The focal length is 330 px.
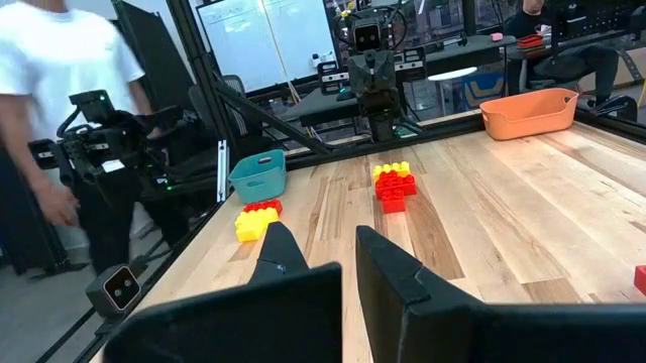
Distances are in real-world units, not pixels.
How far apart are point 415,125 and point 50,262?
3.329 m

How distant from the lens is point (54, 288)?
2.443 m

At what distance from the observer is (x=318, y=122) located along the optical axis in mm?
1183

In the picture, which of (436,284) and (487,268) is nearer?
(436,284)

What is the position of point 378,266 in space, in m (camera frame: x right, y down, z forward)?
(0.011, 0.020, 0.077)

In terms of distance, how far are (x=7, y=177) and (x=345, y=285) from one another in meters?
3.249

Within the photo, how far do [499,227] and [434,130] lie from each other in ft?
1.302

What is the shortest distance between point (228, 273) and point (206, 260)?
0.067 metres

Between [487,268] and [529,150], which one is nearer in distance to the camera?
[487,268]

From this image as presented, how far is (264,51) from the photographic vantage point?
3247 mm

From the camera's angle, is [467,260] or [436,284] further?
[467,260]

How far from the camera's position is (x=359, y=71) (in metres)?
0.523

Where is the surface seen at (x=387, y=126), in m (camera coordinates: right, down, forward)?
(0.130, -0.127, 0.739)

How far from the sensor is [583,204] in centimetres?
38.7

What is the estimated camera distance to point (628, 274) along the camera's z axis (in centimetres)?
28.2

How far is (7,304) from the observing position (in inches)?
95.41

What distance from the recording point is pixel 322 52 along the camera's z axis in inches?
126.48

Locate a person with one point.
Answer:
(61, 121)
